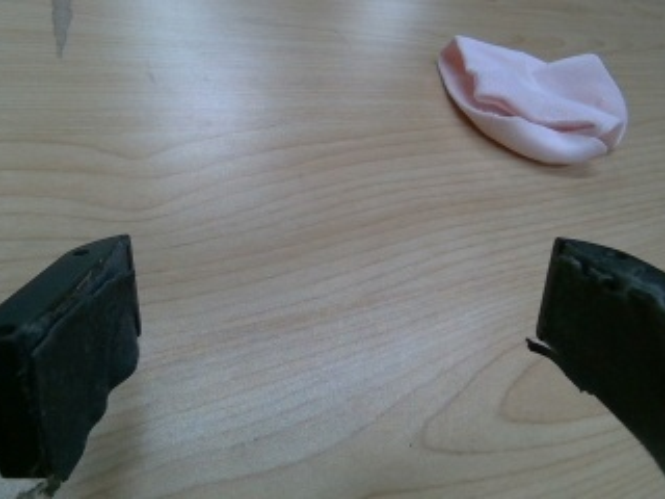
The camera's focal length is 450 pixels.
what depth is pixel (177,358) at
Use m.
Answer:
About 0.112 m
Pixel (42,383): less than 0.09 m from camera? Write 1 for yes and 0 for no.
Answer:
1
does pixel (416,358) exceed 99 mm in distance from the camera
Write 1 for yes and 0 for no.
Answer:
1
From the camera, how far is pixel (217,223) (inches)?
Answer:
About 5.7 in
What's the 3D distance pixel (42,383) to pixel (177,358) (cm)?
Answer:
About 5.5 cm
